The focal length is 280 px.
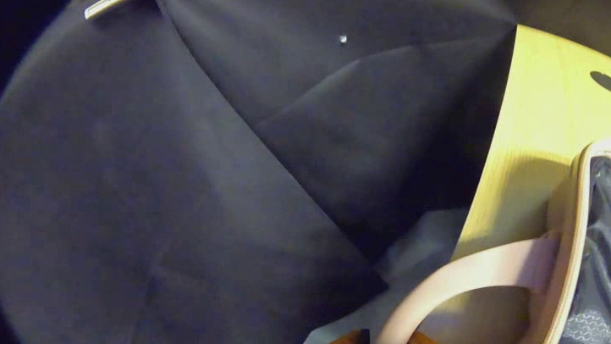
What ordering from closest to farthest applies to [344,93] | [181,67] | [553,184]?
[553,184] → [181,67] → [344,93]

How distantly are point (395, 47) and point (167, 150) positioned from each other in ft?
1.140

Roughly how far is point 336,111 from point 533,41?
12.91 inches

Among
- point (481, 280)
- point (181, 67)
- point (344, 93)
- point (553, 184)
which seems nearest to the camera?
point (481, 280)

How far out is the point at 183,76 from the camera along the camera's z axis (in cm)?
28.6

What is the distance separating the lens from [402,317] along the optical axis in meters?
0.096

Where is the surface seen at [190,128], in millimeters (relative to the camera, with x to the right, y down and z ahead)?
(-148, -65, 321)

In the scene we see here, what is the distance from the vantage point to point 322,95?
15.19 inches

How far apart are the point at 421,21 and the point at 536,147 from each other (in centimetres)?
27.3

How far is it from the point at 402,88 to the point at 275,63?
0.677ft

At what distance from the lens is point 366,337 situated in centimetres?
10.7

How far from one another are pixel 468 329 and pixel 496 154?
15.4 cm

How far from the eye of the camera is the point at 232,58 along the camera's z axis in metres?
0.306

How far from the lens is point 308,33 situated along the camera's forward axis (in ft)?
1.029

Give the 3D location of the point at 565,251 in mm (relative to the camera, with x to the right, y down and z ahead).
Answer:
(113, 37, 73)

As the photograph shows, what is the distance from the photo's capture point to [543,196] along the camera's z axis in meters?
0.142

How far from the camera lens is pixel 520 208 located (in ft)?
0.478

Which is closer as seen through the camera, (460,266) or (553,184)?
(460,266)

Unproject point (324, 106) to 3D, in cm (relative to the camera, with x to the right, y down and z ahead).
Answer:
(2.4, -11.2, 39.8)

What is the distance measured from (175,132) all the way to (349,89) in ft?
0.825

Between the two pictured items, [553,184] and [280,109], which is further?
[280,109]

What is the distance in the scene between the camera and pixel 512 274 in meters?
0.090
